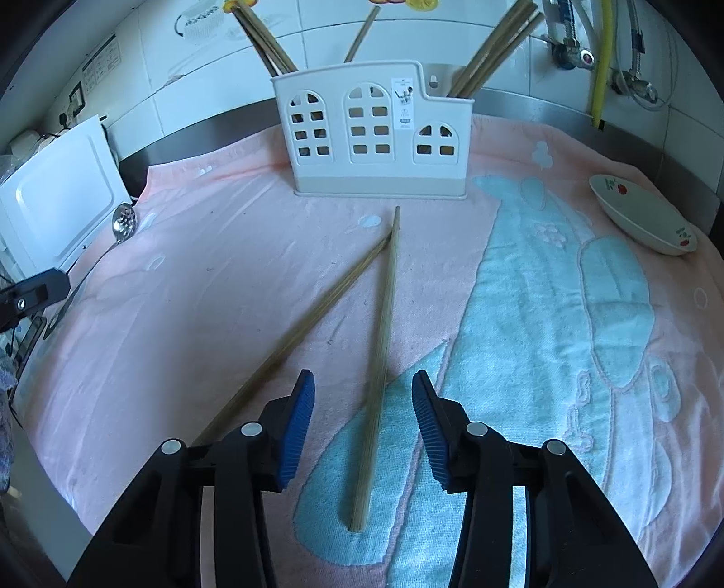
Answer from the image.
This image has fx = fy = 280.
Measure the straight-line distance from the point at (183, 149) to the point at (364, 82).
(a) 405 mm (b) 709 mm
a
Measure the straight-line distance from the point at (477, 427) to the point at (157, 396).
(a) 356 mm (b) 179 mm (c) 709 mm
b
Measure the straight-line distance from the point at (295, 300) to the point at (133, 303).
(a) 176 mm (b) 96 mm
a
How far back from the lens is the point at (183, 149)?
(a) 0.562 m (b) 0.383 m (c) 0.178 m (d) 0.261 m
b
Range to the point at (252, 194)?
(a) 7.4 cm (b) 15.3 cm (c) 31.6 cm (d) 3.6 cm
c
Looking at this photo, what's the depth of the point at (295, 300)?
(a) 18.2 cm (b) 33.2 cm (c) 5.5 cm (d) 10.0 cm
a
